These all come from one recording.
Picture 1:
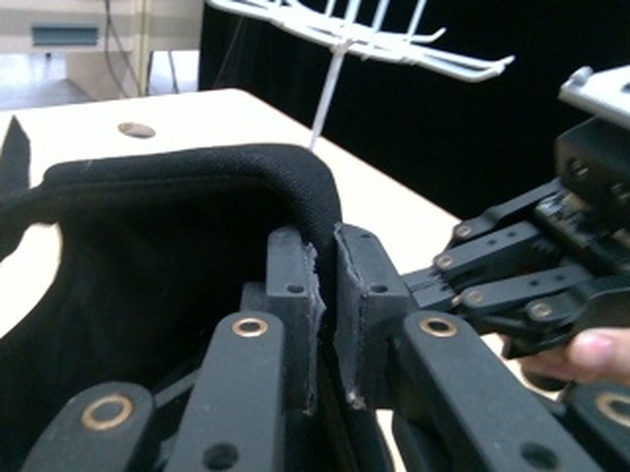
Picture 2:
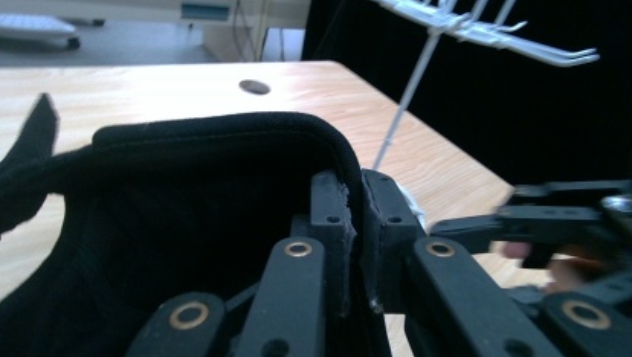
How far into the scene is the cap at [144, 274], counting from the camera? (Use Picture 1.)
17 centimeters

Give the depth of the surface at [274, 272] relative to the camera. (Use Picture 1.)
9 centimeters

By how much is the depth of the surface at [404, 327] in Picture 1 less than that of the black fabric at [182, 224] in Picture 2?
7 centimeters

